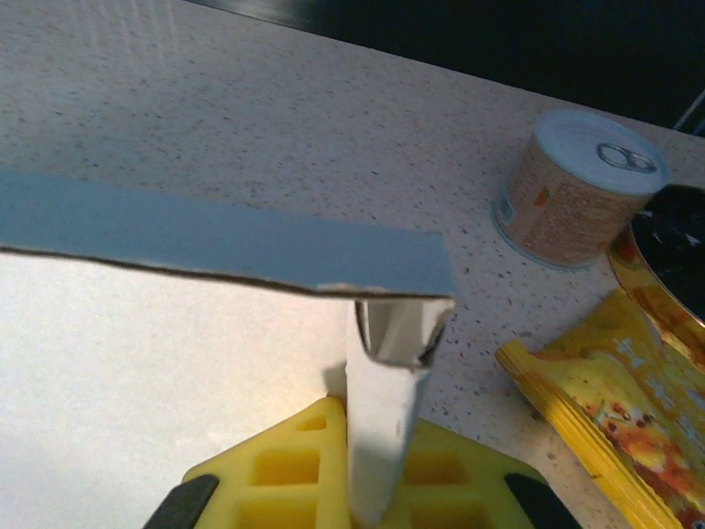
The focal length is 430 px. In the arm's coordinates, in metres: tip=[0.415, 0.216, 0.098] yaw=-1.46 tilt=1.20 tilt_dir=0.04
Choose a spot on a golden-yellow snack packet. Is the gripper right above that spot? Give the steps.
Golden-yellow snack packet: pixel (618, 391)
Going straight down, the gripper lands at: (318, 518)
Error right in the picture ≈ 0.112 m
Error up in the picture ≈ 0.040 m
Picture right, in the arm's axes = (cos(yaw), sin(yaw)) = (cos(-1.46), sin(-1.46)) = (0.111, -0.994)
Picture up, in the arm's axes = (-sin(yaw), cos(yaw)) = (0.994, 0.111)
Move = error right * picture right + error up * picture up = 0.112 * (0.111, -0.994) + 0.040 * (0.994, 0.111) = (0.052, -0.107) m
Goal = tip + move = (0.415, 0.216) + (0.052, -0.107) = (0.467, 0.109) m
Length of the move = sqrt(0.052^2 + (-0.107)^2) = 0.119 m
Lined up (within 0.02 m)? 0.119 >= 0.02, so no
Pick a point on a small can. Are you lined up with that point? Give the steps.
Small can: pixel (588, 173)
Going straight down, the gripper lands at: (318, 518)
Error right in the picture ≈ 0.123 m
Error up in the picture ≈ 0.146 m
Picture right, in the arm's axes = (cos(yaw), sin(yaw)) = (cos(-1.46), sin(-1.46)) = (0.111, -0.994)
Picture up, in the arm's axes = (-sin(yaw), cos(yaw)) = (0.994, 0.111)
Move = error right * picture right + error up * picture up = 0.123 * (0.111, -0.994) + 0.146 * (0.994, 0.111) = (0.159, -0.106) m
Goal = tip + move = (0.415, 0.216) + (0.159, -0.106) = (0.574, 0.110) m
Length of the move = sqrt(0.159^2 + (-0.106)^2) = 0.191 m
Lined up (within 0.02 m)? 0.191 >= 0.02, so no
